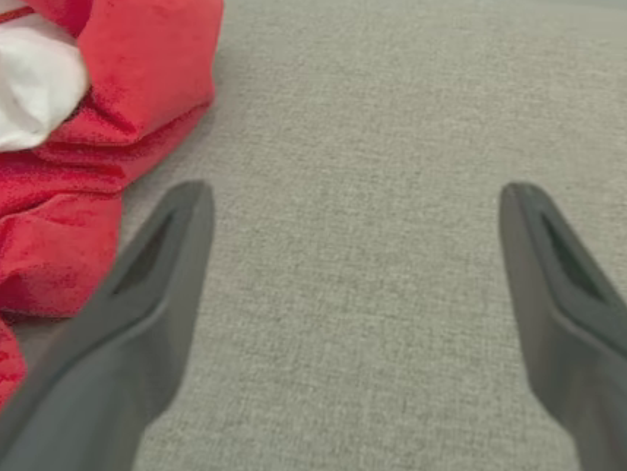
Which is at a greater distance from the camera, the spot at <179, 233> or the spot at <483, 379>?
The spot at <483, 379>
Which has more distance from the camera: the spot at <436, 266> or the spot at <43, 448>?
The spot at <436, 266>
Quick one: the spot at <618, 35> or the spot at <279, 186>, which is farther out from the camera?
The spot at <618, 35>
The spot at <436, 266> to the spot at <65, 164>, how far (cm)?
13.1 centimetres
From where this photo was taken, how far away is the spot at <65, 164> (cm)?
24.2 centimetres
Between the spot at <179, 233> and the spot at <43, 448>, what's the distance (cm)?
3.2 centimetres
